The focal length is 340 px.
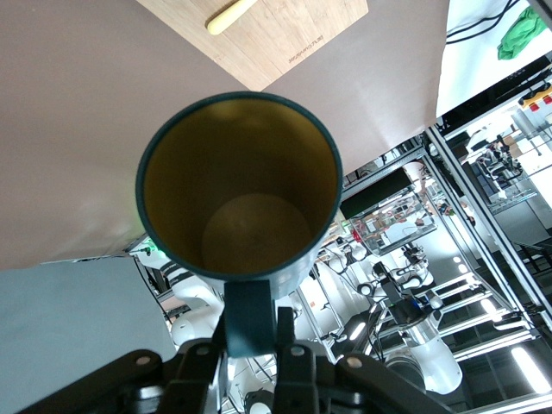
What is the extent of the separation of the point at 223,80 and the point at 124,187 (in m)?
0.355

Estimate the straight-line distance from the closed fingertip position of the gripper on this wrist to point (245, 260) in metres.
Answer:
0.048

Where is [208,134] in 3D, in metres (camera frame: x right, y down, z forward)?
(-0.034, -0.037, 0.162)

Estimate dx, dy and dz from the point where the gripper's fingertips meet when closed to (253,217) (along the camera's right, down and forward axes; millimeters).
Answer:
(-5, -58, 42)

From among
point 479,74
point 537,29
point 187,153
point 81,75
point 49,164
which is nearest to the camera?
point 187,153

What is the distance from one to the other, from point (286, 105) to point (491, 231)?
1.571 metres

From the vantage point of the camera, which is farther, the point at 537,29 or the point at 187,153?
the point at 537,29

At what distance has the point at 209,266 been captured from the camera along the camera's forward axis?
193 millimetres

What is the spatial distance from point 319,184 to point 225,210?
6.7 cm

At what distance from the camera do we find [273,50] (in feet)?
1.784

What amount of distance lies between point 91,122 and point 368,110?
765 millimetres

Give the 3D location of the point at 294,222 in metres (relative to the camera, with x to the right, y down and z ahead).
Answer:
(0.010, 0.007, 0.206)

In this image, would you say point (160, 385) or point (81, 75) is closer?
point (160, 385)

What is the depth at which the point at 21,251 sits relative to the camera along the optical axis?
0.804m

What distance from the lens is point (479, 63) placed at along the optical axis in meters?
1.064

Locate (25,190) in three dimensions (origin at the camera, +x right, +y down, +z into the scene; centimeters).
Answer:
(-45.9, -3.7, 60.0)

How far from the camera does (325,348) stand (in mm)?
123

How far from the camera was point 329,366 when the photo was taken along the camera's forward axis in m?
0.116

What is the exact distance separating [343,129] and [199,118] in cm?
95.9

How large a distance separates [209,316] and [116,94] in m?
0.740

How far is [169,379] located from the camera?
10.9 cm

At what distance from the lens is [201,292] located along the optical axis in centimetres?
109.7

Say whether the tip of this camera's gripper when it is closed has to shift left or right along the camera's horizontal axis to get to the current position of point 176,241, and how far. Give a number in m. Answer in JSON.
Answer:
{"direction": "left", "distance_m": 0.038}

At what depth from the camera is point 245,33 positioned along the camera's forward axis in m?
0.479

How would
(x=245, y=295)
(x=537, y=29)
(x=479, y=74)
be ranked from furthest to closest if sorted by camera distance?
(x=479, y=74), (x=537, y=29), (x=245, y=295)

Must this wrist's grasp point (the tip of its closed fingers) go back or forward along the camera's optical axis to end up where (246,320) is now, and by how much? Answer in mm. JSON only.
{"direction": "back", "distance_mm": 37}

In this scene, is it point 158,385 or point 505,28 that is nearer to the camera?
point 158,385
